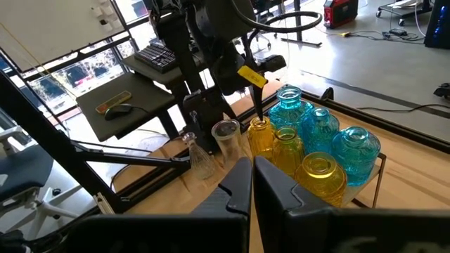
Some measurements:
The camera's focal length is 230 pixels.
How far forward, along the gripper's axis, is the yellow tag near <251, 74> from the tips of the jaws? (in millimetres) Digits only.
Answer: 247
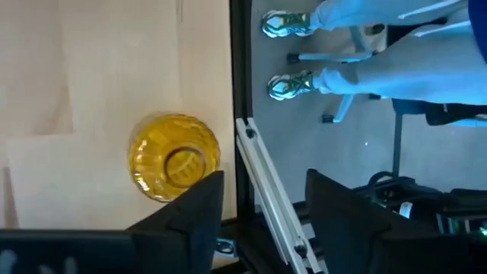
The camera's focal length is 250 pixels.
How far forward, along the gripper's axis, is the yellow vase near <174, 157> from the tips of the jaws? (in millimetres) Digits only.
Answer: 37
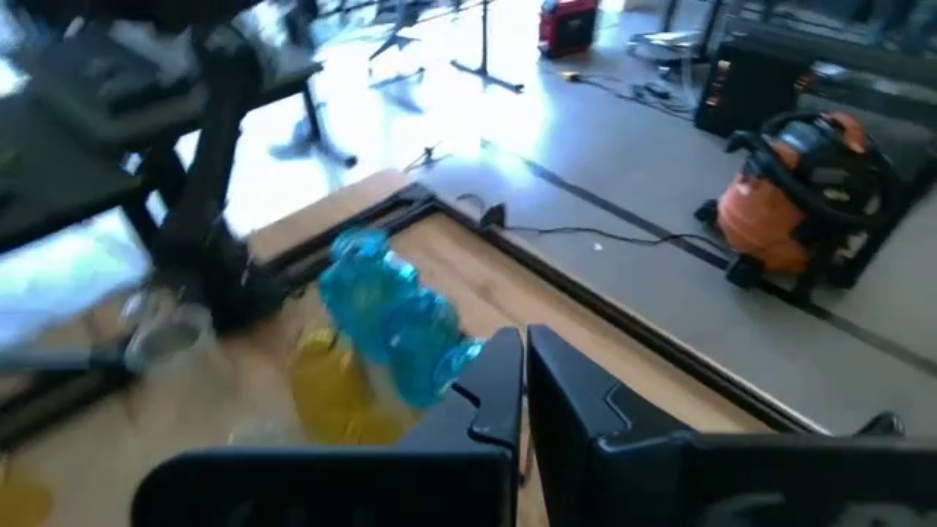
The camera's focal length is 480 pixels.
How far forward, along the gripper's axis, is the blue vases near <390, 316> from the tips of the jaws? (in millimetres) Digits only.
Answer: 251
